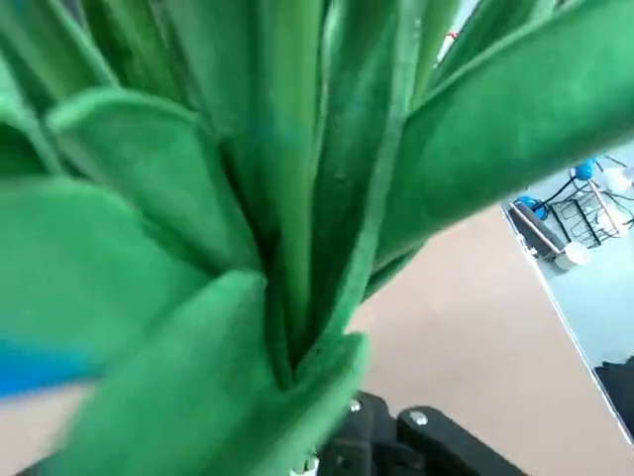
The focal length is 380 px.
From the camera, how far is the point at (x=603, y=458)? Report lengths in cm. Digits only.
56.2
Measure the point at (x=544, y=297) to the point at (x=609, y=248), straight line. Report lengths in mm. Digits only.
1182
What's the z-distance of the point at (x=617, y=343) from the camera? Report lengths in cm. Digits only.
138.2
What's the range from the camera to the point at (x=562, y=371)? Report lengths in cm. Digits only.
60.9
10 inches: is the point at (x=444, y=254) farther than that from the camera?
yes
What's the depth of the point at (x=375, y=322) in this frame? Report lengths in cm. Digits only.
62.1
